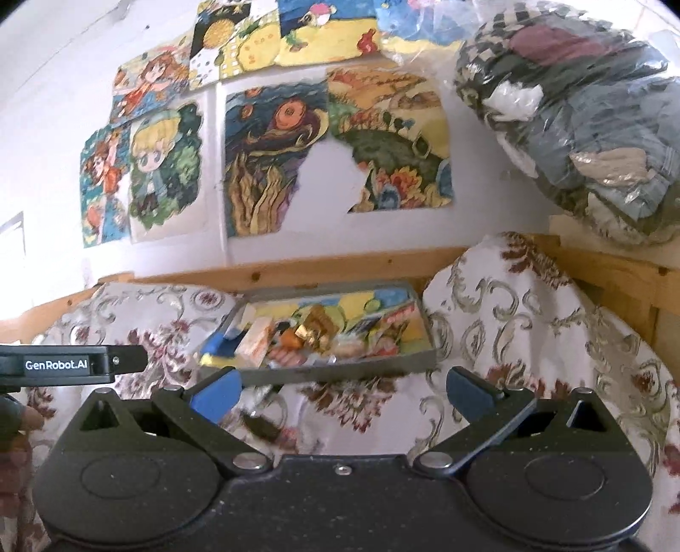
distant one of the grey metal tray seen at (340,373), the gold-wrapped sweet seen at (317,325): the gold-wrapped sweet
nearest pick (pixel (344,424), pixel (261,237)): pixel (344,424)
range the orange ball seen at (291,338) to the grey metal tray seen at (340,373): 10.2 cm
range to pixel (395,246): 69.7 cm
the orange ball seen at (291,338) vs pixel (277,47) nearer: the orange ball seen at (291,338)
